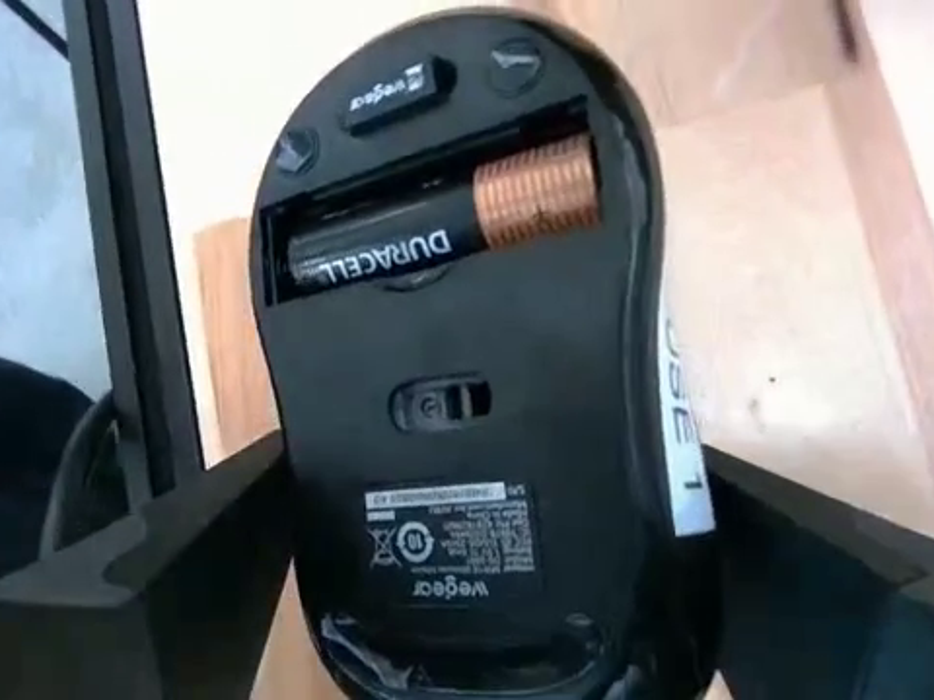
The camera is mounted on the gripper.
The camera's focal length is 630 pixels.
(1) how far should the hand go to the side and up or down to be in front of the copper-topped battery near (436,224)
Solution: 1 centimetre to the left and 4 centimetres up
